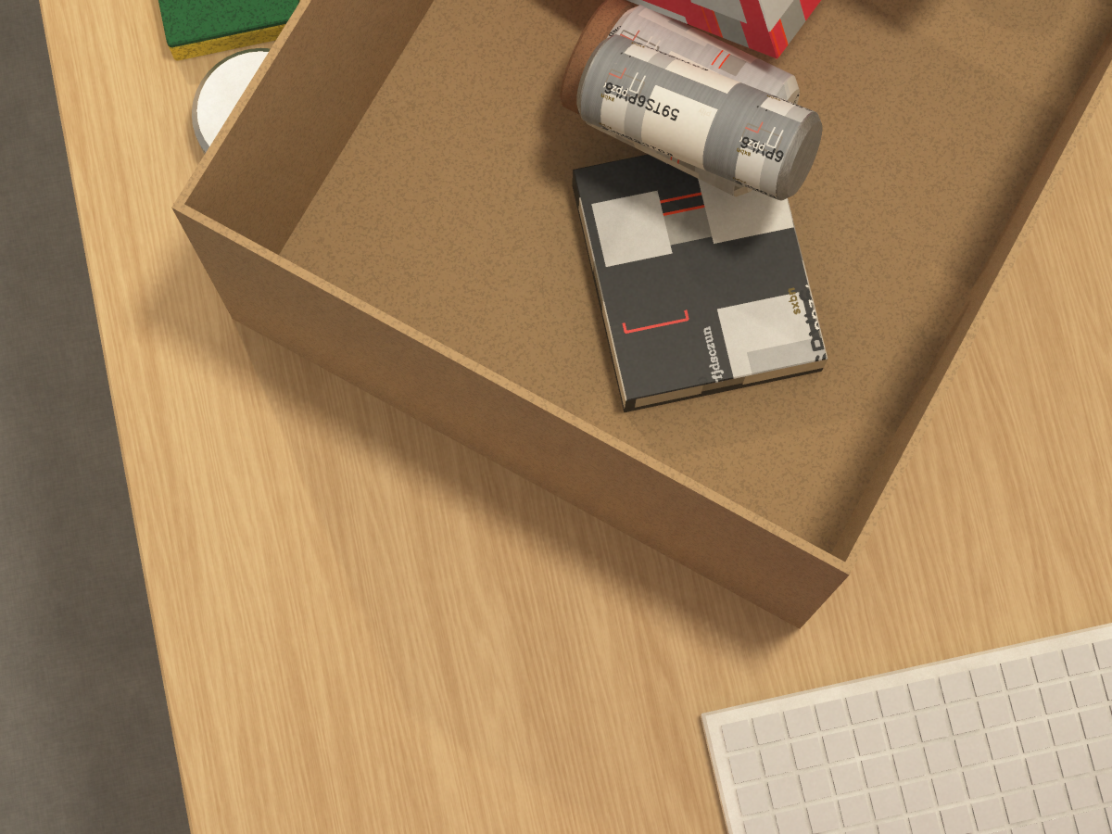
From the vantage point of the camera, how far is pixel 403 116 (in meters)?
1.363

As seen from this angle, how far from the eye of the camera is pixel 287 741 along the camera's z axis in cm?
127.8

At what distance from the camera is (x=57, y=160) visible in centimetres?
222.6

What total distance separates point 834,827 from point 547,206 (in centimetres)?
42.1

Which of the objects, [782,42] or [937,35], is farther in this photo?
[937,35]

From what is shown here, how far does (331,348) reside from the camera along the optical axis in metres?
1.254

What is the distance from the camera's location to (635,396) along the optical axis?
128.9 cm

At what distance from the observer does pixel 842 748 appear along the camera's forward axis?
1262 mm

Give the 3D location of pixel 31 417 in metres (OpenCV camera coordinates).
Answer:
(-0.531, 0.000, 2.166)

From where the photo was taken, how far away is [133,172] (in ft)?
4.453

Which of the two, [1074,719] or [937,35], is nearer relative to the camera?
[1074,719]

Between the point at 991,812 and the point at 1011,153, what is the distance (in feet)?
1.358

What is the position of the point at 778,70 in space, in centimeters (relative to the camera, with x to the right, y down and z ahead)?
(13.2, -20.5, 126.8)

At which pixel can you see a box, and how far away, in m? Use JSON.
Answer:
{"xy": [694, 283], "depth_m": 1.305}

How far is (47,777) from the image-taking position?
208.6 cm

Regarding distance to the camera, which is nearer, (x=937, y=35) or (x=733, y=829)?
(x=733, y=829)

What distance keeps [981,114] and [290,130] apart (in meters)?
0.446

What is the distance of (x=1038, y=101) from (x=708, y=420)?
0.299m
